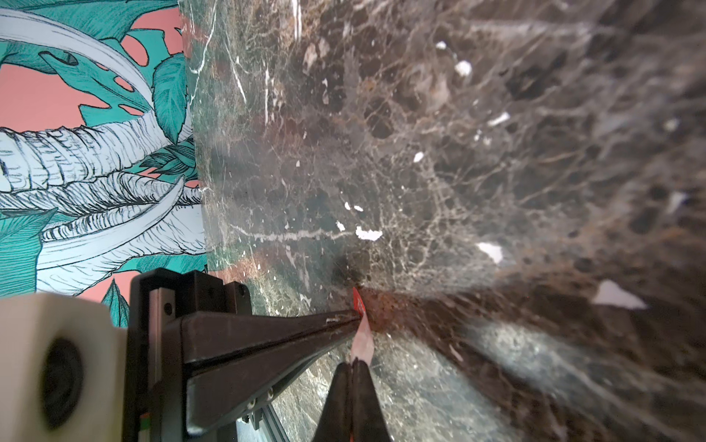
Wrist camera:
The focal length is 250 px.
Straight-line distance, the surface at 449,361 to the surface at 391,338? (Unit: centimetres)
About 3.0 centimetres, straight-line.
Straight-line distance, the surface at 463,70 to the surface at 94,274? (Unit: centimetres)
About 71.4 centimetres, straight-line.
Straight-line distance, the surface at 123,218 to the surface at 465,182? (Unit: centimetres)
About 66.7 centimetres, straight-line.
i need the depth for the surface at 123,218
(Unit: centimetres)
I'd say 51.3 centimetres.
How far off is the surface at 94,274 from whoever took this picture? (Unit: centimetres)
Its depth is about 50.3 centimetres.
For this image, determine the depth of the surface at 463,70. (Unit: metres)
About 0.078 metres from the camera.
